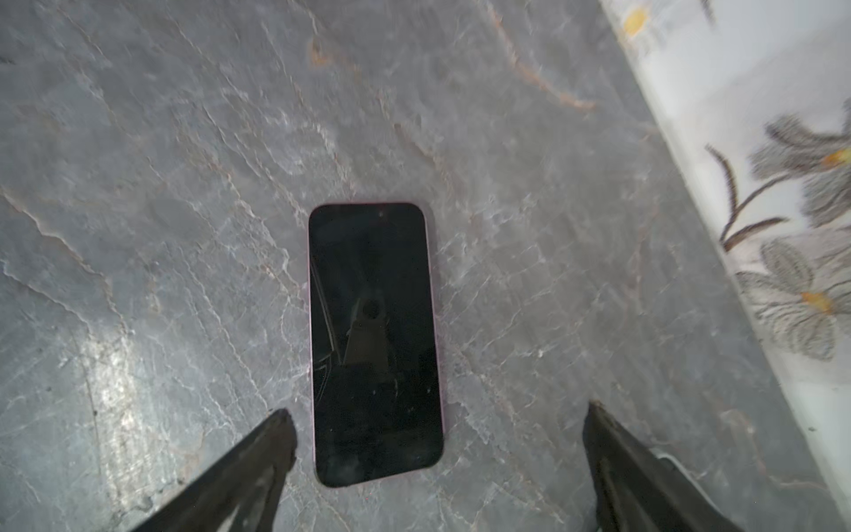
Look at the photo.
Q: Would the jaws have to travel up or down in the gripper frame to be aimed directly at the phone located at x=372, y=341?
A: Down.
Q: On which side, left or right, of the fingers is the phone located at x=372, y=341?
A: Left.
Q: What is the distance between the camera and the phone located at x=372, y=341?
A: 0.175m.
